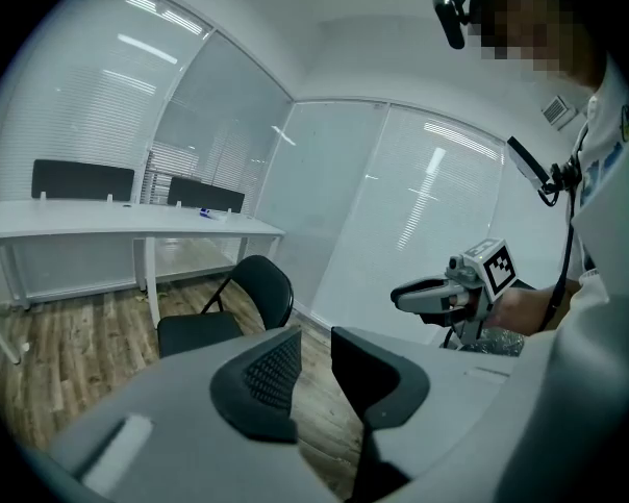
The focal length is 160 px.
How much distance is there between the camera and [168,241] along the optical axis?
3.781 feet

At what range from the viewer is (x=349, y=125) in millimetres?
1292

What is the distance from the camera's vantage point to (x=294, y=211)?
1.62 metres

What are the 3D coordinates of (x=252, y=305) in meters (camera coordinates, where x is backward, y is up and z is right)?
(-1.469, -0.546, -0.622)

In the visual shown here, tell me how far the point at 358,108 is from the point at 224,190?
159.7 cm

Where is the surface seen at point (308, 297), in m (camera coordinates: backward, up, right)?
(-1.600, -0.481, -0.060)

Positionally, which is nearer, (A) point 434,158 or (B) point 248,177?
(A) point 434,158

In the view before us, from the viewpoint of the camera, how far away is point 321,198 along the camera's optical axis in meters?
1.47

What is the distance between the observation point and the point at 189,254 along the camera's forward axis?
1.41 m

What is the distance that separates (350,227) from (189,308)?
5.184ft

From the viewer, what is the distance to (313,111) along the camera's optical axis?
143.1 cm

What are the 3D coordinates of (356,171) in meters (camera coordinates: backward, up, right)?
(-1.312, 0.732, 0.385)

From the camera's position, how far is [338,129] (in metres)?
1.34

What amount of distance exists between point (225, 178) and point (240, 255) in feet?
3.21

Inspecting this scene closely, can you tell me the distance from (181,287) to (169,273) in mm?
225

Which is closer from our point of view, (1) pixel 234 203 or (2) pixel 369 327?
(2) pixel 369 327

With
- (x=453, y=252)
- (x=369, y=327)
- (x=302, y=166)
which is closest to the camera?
(x=453, y=252)

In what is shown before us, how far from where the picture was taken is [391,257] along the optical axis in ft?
4.07

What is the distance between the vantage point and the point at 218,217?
112.4cm

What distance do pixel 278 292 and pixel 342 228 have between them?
98.2cm

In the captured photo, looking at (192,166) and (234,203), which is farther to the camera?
(234,203)

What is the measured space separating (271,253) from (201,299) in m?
0.83

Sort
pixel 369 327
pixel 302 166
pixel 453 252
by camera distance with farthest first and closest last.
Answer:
pixel 302 166 → pixel 369 327 → pixel 453 252
